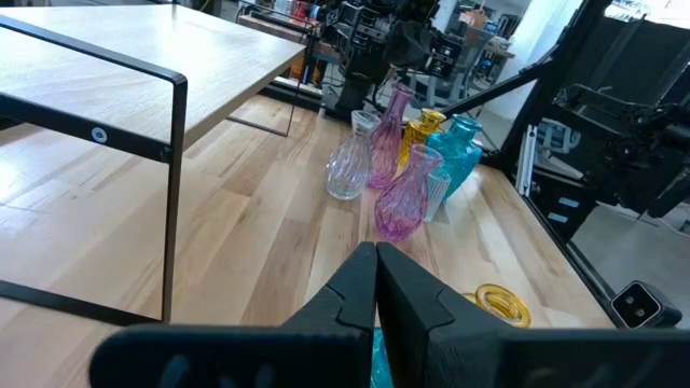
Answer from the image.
- What is the depth value of the teal vase at <460, 152>? Answer in a sentence.
- In camera coordinates, the teal vase at <460, 152> has a depth of 502 mm.
- Please estimate the fingertips' distance from the tall pink vase at <386, 143>. Answer in a sentence.
- The separation between the fingertips and the tall pink vase at <386, 143> measures 403 mm.
- For alignment with the teal vase at <460, 152>, what lateral step should the arm take? Answer in a sentence.
- Measured sideways from the fingers, the position of the teal vase at <460, 152> is 152 mm to the right.
